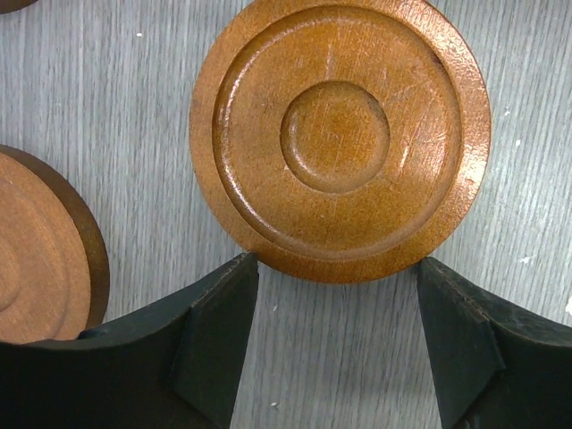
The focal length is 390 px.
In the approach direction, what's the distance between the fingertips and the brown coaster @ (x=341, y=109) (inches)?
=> 1.4 in
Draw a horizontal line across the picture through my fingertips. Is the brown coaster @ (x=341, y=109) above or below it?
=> above
